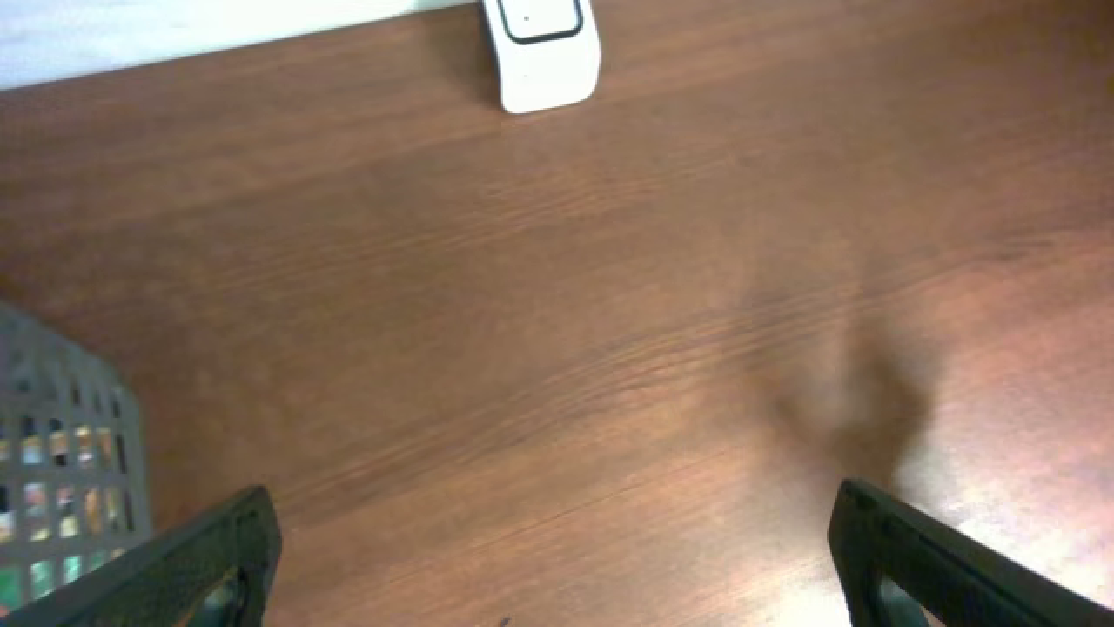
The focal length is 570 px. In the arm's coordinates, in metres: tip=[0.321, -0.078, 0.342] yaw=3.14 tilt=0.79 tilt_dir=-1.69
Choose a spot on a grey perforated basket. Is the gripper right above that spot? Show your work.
Grey perforated basket: pixel (75, 511)
Where the gripper would land: (499, 508)
Error right in the picture ~ -0.224 m
Error up in the picture ~ -0.004 m
Picture right, in the arm's axes = (cos(yaw), sin(yaw)) = (cos(3.14), sin(3.14)) = (-1.000, 0.002)
Picture up, in the arm's axes = (-sin(yaw), cos(yaw)) = (-0.002, -1.000)
Move = error right * picture right + error up * picture up = -0.224 * (-1.000, 0.002) + (-0.004) * (-0.002, -1.000) = (0.224, 0.004) m
Goal = tip + move = (0.321, -0.078) + (0.224, 0.004) = (0.545, -0.074) m
Length of the move = sqrt(0.224**2 + 0.004**2) = 0.224 m
Lined up (within 0.02 m)? 0.224 >= 0.02, so no
